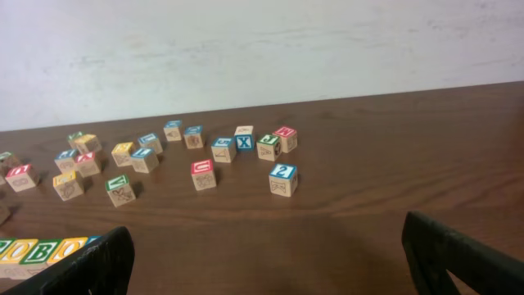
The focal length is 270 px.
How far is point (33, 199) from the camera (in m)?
0.414
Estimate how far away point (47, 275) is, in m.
0.063
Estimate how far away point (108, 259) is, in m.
0.076
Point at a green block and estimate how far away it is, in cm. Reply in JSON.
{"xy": [119, 181], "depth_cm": 37.5}
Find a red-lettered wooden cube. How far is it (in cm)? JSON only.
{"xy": [22, 179], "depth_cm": 43.0}
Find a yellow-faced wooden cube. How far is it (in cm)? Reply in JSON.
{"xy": [123, 152], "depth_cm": 45.0}
